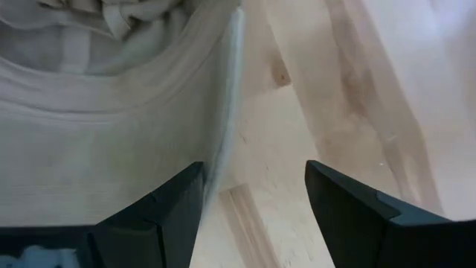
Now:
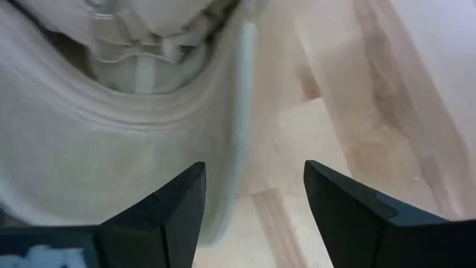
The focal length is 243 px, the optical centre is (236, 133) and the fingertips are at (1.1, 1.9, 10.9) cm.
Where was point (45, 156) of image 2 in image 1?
out of view
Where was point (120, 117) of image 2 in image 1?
[39, 103]
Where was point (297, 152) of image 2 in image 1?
[267, 143]
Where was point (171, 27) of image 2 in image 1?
out of view
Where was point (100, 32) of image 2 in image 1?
out of view
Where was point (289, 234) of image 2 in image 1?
[260, 233]
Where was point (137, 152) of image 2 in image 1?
[65, 147]
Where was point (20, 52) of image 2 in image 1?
out of view
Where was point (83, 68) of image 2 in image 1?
out of view
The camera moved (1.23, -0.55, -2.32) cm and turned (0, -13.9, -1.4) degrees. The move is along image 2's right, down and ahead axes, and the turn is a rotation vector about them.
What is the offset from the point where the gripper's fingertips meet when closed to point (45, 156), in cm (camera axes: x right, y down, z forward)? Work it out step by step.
In image 1: out of view, so can't triangulate
Depth by eye ≈ 15.2 cm
Right of the camera ≈ -12.1 cm
Down from the camera ≈ 1.5 cm
Offset = (right, down, depth) - fingertips = (-12.1, 1.5, 15.2) - (1.1, 1.9, 10.9) = (-13.2, -0.4, 4.3) cm
Between the fingers? no
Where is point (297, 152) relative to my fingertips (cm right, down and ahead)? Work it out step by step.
In image 1: (267, 143)
Lens distortion: small
With the camera's turn undone = (267, 143) rotated by (0, 13.9, 1.4) degrees = (330, 145)
Parallax in x = 330 - 297 = 33 px
Pixels from centre = 330 - 236 = 94 px
Depth = (focal length · move right - pixels from centre · move ahead) / parallax = (243 · 1.23 - 94 · (-2.32)) / 33 = (298.89 - (-218.08)) / 33 = 516.97 / 33 = 15.7 cm
Right of the camera = (x - centre x) · depth / focal length = (297 - 236) · 15.7 / 243 = 3.9 cm
Down from the camera = (y - centre y) · depth / focal length = (152 - 133) · 15.7 / 243 = 1.2 cm
Offset = (right, down, depth) - fingertips = (3.9, 1.2, 15.7) - (1.1, 1.9, 10.9) = (2.8, -0.7, 4.8) cm
Between the fingers? no
